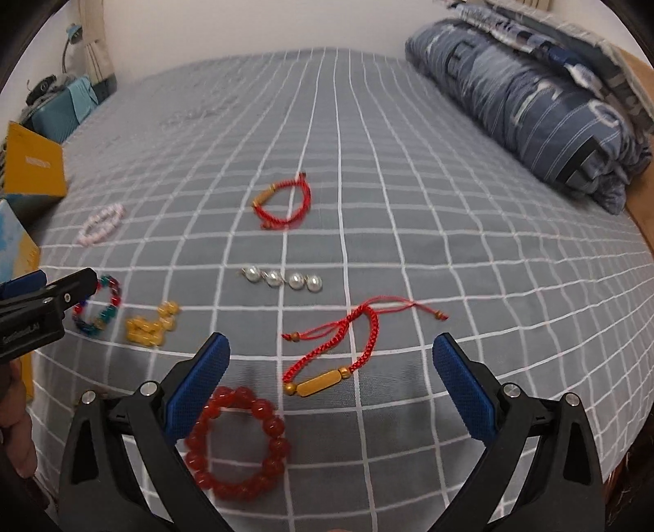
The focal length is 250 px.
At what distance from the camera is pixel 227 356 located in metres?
0.107

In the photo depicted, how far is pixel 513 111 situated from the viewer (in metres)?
0.355

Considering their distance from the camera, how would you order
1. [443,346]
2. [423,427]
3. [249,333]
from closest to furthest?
[443,346] < [423,427] < [249,333]

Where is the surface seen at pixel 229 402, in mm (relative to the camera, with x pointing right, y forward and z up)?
(-65, 132, -85)

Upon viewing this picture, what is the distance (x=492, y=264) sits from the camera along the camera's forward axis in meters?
0.213

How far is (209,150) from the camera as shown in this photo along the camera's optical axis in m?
0.326

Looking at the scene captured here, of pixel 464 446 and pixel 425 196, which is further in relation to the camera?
pixel 425 196

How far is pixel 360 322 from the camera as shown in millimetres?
175

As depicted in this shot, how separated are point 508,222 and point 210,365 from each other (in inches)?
12.53

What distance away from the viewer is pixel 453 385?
0.087m

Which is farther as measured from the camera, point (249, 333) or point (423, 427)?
point (249, 333)

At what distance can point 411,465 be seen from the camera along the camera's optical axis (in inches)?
4.57

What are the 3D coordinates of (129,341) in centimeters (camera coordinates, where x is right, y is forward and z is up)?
(-16.2, 14.4, -5.9)

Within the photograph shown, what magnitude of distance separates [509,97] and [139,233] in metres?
0.689

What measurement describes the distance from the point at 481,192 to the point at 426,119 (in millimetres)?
304

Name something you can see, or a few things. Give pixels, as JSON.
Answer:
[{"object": "folded quilt", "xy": [531, 107]}]

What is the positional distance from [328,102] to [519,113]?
0.430 meters

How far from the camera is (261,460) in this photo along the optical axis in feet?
0.373
